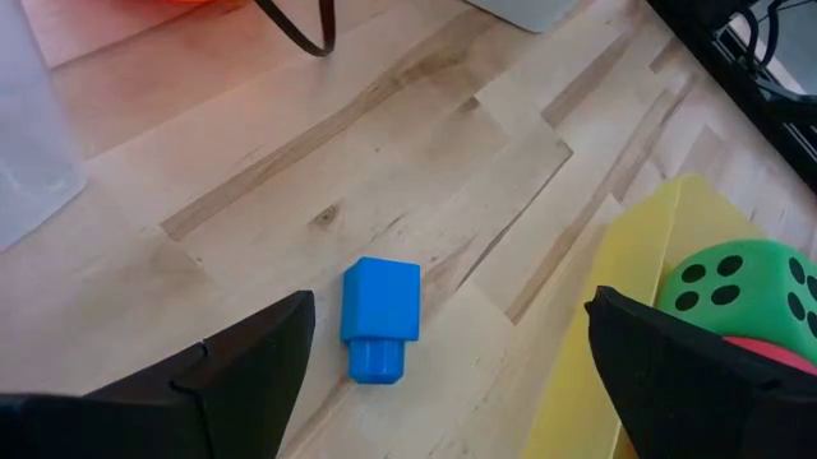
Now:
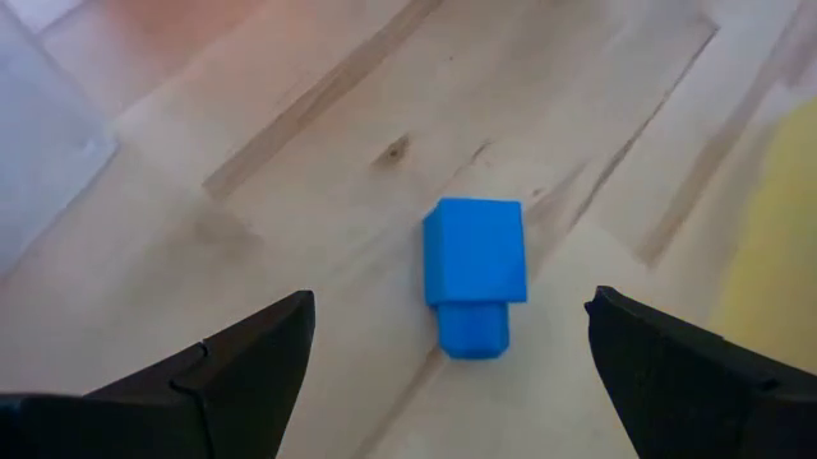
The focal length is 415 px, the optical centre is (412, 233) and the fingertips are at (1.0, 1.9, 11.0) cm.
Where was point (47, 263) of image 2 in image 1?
[10, 274]
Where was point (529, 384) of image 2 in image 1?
[416, 408]
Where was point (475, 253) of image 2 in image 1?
[383, 301]
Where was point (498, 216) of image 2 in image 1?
[403, 274]
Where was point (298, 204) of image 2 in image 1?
[242, 249]
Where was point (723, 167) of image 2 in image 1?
[570, 252]
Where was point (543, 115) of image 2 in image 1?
[444, 201]
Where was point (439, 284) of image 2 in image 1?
[355, 323]
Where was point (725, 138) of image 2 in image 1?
[574, 231]
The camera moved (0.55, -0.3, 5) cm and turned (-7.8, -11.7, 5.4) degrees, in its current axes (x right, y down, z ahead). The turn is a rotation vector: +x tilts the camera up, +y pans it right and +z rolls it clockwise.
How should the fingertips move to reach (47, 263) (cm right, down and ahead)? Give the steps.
In image 1: (10, 274)
Lens distortion: small
With the camera's turn undone = (10, 274) rotated by (7.8, 11.7, -5.4) degrees = (153, 244)
Disparity in x = 153 - 47 = 106 px
Pixels from centre = 153 - 412 = -259 px
Depth = (focal length × move right - pixels from centre × move ahead) / disparity = (415 × 0.55 - (-259) × 5) / 106 = (228.25 - (-1295)) / 106 = 1523.25 / 106 = 14.4 cm
Right of the camera = (x - centre x) × depth / focal length = (47 - 412) × 14.4 / 415 = -12.7 cm
Down from the camera = (y - centre y) × depth / focal length = (263 - 233) × 14.4 / 415 = 1.0 cm
From the fingertips = (right, down, depth) - fingertips = (-12.7, 1.0, 14.4) - (1.0, 1.9, 11.0) = (-13.7, -0.9, 3.4) cm
If I closed now, would that point be between the fingertips? no
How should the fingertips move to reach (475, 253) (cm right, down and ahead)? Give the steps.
In image 1: (383, 301)
Lens distortion: small, but the shift is too small to rely on once the turn is undone
Estimated depth ≈ 15.0 cm
Right of the camera = (x - centre x) × depth / focal length = (475 - 412) × 15.0 / 415 = 2.3 cm
Down from the camera = (y - centre y) × depth / focal length = (253 - 233) × 15.0 / 415 = 0.7 cm
From the fingertips = (right, down, depth) - fingertips = (2.3, 0.7, 15.0) - (1.0, 1.9, 11.0) = (1.3, -1.2, 4.0) cm
If I closed now, would that point be between the fingertips? no
